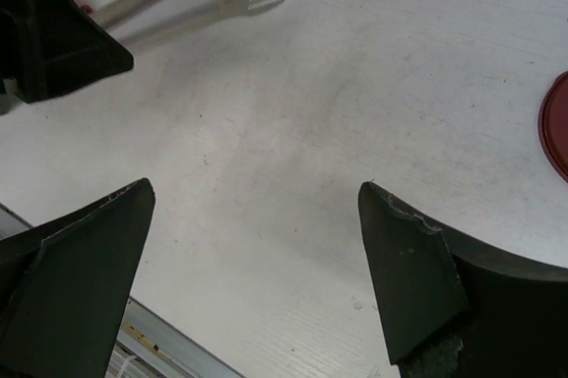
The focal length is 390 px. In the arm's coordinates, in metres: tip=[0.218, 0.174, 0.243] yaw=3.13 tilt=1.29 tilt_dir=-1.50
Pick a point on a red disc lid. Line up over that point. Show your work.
Red disc lid: at (562, 112)
Going straight down, the gripper lands at: (332, 258)
Gap right in the picture ≈ 0.208 m
Gap up in the picture ≈ 0.114 m
Picture right, in the arm's axes = (cos(yaw), sin(yaw)) = (cos(3.13), sin(3.13)) = (-1.000, 0.012)
Picture up, in the arm's axes = (-sin(yaw), cos(yaw)) = (-0.012, -1.000)
Move = gap right × picture right + gap up × picture up = 0.208 × (-1.000, 0.012) + 0.114 × (-0.012, -1.000) = (-0.209, -0.112) m
New position = tip + move = (0.218, 0.174) + (-0.209, -0.112) = (0.009, 0.062) m
Distance to move = √((-0.209)² + (-0.112)²) = 0.237 m
Lined up before moving (within 0.02 m)? 0.237 ≥ 0.02, so no
